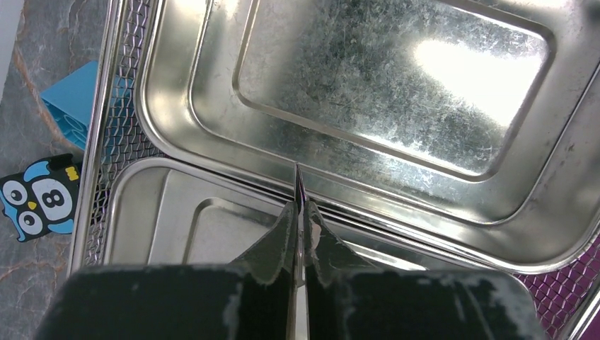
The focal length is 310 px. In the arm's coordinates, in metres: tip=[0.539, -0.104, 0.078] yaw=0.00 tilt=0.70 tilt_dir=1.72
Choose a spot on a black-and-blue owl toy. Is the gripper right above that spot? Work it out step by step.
Black-and-blue owl toy: pixel (38, 194)
Where the gripper would land: (310, 187)
Gap right in the image ≈ -0.186 m
Gap up in the image ≈ -0.007 m
Image right, in the arm's axes = (cos(yaw), sin(yaw)) = (cos(0.00), sin(0.00)) = (1.000, 0.000)
Image up, in the arm's axes = (-sin(yaw), cos(yaw)) = (0.000, 1.000)
Move = gap right × image right + gap up × image up = -0.186 × (1.000, 0.000) + (-0.007) × (0.000, 1.000) = (-0.186, -0.007) m
Goal = tip + move = (0.539, -0.104) + (-0.186, -0.007) = (0.353, -0.111) m
Length of the move = √((-0.186)² + (-0.007)²) = 0.186 m
Lined up (within 0.02 m)? 0.186 ≥ 0.02, so no
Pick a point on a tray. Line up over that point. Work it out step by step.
Tray: pixel (413, 95)
Where the gripper would land: (310, 187)
Gap right in the image ≈ 0.062 m
Gap up in the image ≈ 0.056 m
Image right, in the arm's axes = (cos(yaw), sin(yaw)) = (cos(0.00), sin(0.00)) = (1.000, 0.000)
Image up, in the arm's axes = (-sin(yaw), cos(yaw)) = (0.000, 1.000)
Move = gap right × image right + gap up × image up = 0.062 × (1.000, 0.000) + 0.056 × (0.000, 1.000) = (0.062, 0.056) m
Goal = tip + move = (0.539, -0.104) + (0.062, 0.056) = (0.601, -0.048) m
Length of the move = √(0.062² + 0.056²) = 0.084 m
Lined up to begin with (within 0.02 m)? 0.084 ≥ 0.02, so no
